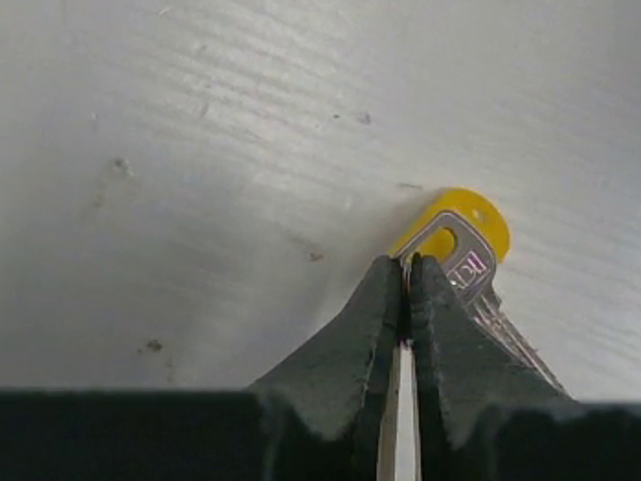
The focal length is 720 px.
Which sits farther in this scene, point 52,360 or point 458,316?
point 52,360

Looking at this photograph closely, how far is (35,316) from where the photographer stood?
0.169m

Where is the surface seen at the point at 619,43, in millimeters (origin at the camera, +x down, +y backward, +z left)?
(-56, -193, -85)

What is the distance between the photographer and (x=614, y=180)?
195mm

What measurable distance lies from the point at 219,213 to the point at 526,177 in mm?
81

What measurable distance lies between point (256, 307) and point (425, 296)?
7.0 cm

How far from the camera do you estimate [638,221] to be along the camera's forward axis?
0.647ft

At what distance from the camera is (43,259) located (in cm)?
16.8

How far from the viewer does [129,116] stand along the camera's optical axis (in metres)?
0.170

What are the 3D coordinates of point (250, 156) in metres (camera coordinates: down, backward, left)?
(-0.020, -0.175, 0.016)

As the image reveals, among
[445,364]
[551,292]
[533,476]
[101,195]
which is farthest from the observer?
[551,292]

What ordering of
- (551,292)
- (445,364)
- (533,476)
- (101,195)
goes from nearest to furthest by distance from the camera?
(533,476), (445,364), (101,195), (551,292)

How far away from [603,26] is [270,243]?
0.110m

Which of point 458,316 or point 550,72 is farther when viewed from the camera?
point 550,72

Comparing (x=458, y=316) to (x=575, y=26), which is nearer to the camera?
(x=458, y=316)

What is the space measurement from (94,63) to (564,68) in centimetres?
12.0

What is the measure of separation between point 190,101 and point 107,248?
0.038 m

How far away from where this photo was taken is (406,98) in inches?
7.16

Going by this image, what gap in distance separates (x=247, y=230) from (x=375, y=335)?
8.2cm

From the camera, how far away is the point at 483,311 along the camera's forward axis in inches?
7.13

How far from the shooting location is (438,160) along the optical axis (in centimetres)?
18.4

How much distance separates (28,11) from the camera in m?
0.164

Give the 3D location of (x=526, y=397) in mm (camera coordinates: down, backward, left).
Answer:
(17, -78, -23)
